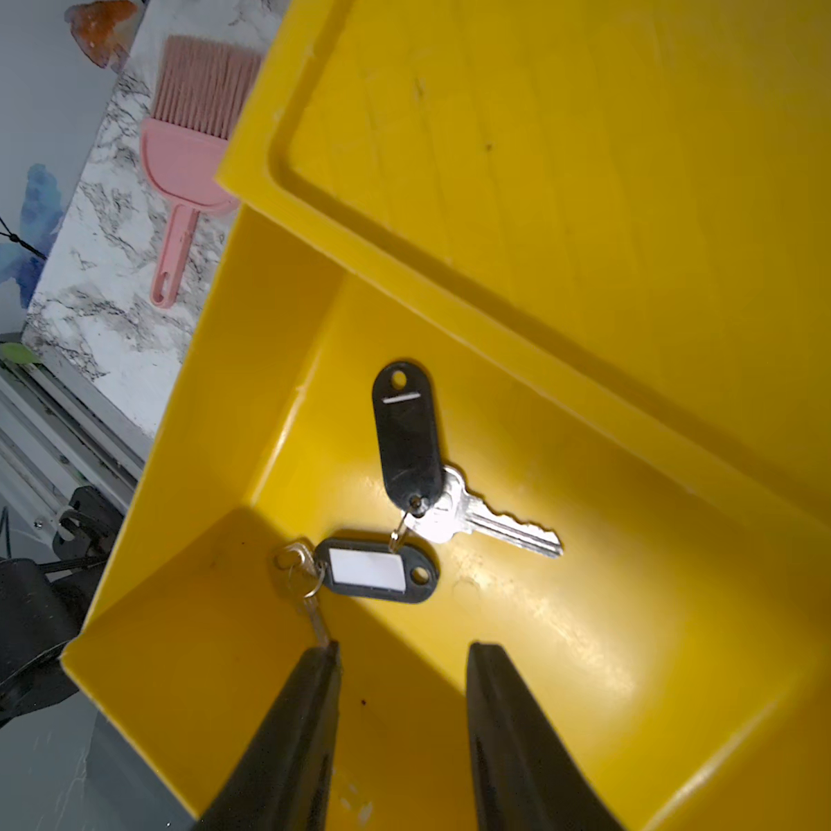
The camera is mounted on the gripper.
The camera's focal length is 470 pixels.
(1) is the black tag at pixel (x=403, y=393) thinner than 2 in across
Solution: Yep
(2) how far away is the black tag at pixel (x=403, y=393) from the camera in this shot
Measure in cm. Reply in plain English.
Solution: Measured from the camera, the black tag at pixel (x=403, y=393) is 15.9 cm away.
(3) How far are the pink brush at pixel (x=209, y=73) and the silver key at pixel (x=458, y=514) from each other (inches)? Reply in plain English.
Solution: The Euclidean distance from the pink brush at pixel (x=209, y=73) to the silver key at pixel (x=458, y=514) measures 15.1 in.
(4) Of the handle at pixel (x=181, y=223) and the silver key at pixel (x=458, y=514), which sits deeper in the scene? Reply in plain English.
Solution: Depth comparison of the handle at pixel (x=181, y=223) and the silver key at pixel (x=458, y=514): the farther is the handle.
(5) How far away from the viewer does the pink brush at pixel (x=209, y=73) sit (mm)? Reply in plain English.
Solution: The distance from the camera to the pink brush at pixel (x=209, y=73) is 363 mm.
